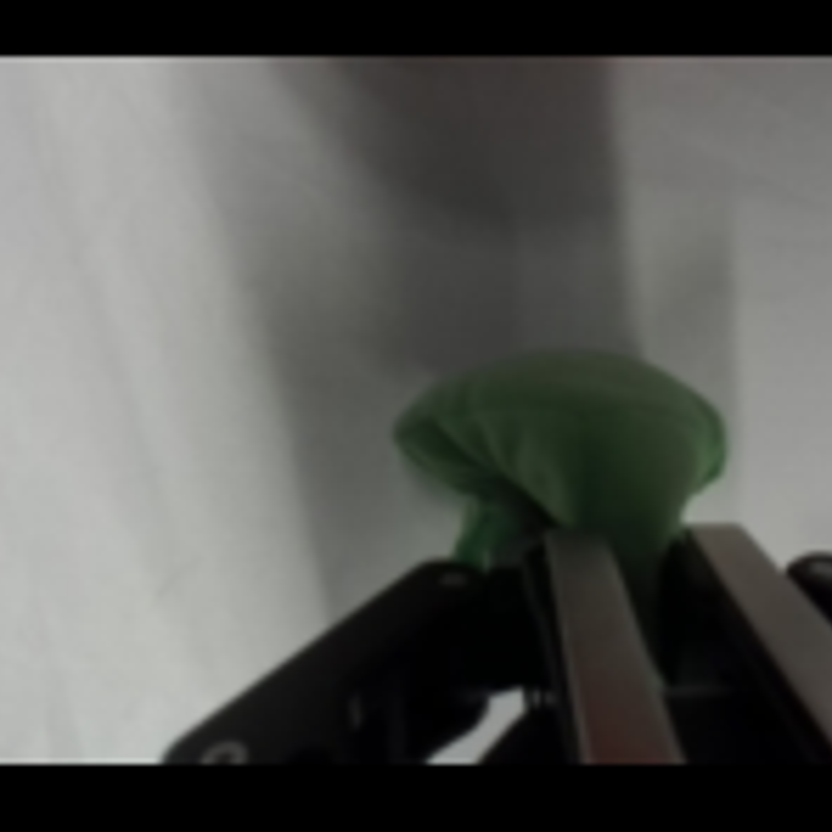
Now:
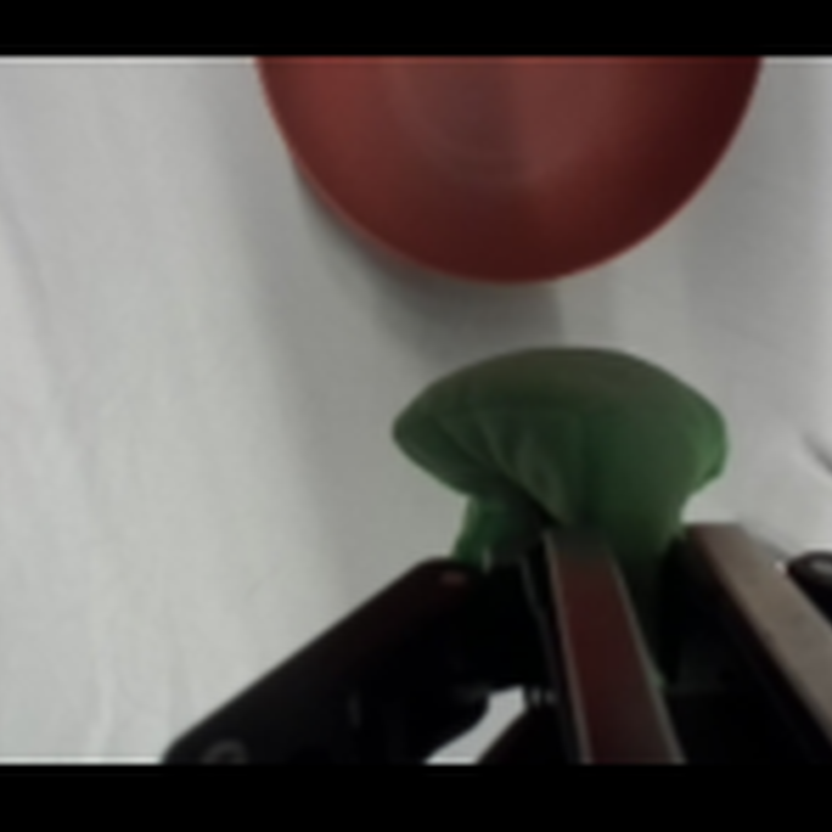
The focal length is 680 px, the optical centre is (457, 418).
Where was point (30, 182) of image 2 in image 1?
out of view
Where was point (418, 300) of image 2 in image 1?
[421, 126]
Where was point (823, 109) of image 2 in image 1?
out of view
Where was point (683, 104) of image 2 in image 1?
out of view
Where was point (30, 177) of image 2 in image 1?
out of view
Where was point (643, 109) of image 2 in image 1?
out of view
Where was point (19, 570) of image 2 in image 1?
out of view
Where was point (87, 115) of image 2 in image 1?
out of view
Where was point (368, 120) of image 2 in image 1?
out of view
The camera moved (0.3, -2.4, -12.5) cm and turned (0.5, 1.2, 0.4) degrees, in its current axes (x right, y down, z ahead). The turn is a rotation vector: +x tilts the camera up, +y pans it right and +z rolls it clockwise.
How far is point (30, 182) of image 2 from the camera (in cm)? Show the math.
In image 1: out of view, so can't triangulate
Depth ≈ 28.9 cm
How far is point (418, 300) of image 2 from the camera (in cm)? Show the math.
In image 1: (421, 126)
Lens distortion: small
Corrected for the turn = (421, 126) rotated by (-0.5, -1.2, -0.4) degrees = (405, 133)
Disparity in y = 133 - 300 = -167 px
Pixels from centre = 133 - 418 = -285 px
Depth = (focal length × move down - pixels from centre × move ahead) / disparity = (680 × (-2.4) - (-285) × (-12.5)) / (-167) = (-1632 - 3562.5) / (-167) = -5194.5 / (-167) = 31.1 cm
